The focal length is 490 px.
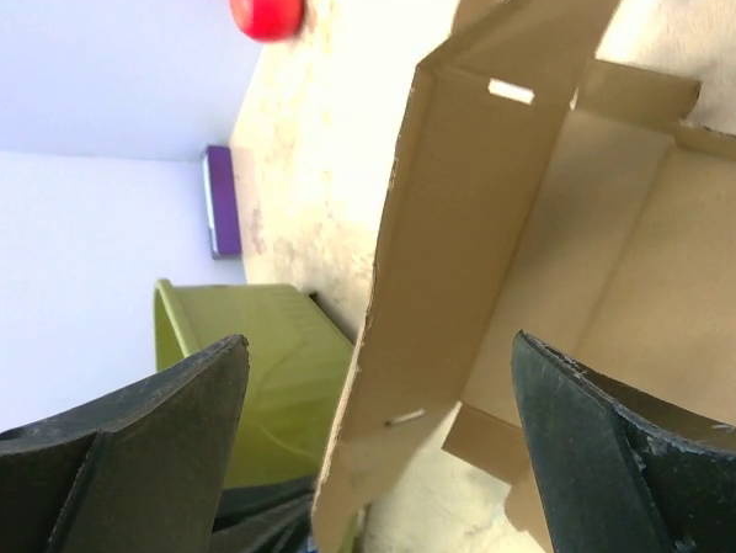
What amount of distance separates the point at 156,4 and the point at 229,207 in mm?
326

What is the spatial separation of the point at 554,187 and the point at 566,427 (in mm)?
169

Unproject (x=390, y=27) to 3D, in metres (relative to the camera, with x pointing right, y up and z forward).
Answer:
(0.019, 0.204, 0.398)

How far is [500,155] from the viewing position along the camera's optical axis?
0.688 feet

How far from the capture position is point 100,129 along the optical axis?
73.9 centimetres

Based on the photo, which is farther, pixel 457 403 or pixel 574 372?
pixel 457 403

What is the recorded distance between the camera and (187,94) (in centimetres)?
70.9

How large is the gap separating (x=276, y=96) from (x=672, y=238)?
53.3 centimetres

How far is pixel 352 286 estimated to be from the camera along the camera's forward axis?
1.609 feet

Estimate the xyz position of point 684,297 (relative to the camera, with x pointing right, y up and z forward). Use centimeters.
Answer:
(14.4, -0.9, 21.3)

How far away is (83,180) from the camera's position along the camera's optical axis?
2.563 feet

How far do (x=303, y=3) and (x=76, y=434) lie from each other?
1.853ft

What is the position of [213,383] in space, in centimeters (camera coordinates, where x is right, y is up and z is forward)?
(-3.8, -2.7, 12.0)

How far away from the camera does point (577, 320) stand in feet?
0.827

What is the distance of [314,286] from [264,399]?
0.216 metres

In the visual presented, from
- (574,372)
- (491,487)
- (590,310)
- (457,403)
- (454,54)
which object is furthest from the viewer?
(491,487)

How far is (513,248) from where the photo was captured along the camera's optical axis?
254 mm

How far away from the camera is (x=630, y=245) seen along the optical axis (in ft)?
0.759

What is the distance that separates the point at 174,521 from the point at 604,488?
0.277ft

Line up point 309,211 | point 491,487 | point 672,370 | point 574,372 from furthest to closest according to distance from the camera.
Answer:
point 309,211
point 491,487
point 672,370
point 574,372

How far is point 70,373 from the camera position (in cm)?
69.1

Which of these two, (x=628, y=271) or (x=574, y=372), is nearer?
(x=574, y=372)

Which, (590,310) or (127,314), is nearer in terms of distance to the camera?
(590,310)
